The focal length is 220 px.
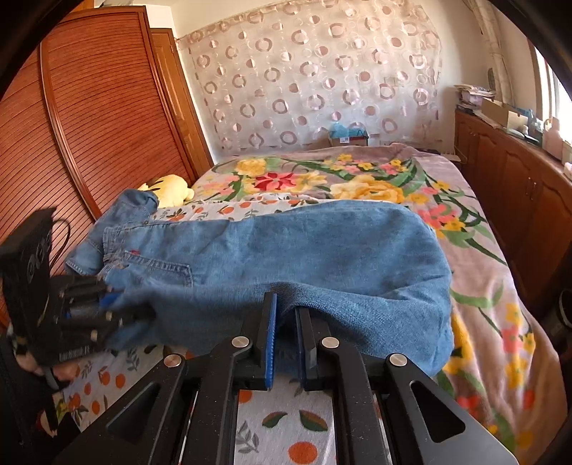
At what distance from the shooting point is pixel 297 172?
107.4 centimetres

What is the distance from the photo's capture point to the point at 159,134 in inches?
39.77

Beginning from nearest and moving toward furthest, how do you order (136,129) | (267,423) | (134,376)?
(267,423), (134,376), (136,129)

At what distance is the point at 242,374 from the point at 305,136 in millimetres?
2036

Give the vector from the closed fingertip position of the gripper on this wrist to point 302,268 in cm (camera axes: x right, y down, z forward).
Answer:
(1.8, -1.1, 10.2)

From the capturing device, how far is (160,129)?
1010 mm

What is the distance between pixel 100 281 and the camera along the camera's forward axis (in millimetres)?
198

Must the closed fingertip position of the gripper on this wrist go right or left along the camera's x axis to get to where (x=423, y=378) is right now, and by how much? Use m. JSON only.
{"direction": "right", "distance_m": 0.044}

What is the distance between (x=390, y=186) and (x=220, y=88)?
1.80 meters

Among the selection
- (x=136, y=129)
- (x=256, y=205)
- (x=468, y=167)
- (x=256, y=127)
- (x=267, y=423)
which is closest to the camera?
(x=267, y=423)

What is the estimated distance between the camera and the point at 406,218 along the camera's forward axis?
239 mm

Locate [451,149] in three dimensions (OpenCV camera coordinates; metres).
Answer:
(1.437, -0.817, 1.387)

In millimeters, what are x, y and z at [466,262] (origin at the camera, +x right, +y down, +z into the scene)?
(500, 48, 461)

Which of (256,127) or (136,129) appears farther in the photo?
(256,127)

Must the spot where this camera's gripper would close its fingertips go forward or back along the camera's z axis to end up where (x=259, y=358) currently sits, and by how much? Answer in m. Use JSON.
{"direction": "back", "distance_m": 0.059}

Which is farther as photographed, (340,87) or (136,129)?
(340,87)

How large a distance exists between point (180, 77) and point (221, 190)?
5.174 feet

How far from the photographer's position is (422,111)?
1305 millimetres

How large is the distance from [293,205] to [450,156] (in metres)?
1.82

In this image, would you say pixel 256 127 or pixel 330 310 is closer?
pixel 330 310

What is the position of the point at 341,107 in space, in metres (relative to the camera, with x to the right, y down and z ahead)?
(0.479, -1.139, 1.565)

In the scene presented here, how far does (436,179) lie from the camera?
80.8cm

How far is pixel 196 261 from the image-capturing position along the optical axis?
0.842 feet

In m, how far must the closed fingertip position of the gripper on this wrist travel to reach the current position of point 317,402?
0.09

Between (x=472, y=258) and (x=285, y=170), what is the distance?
3.090ft

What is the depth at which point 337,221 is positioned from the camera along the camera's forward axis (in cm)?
26.8

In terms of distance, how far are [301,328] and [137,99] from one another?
132.8 centimetres
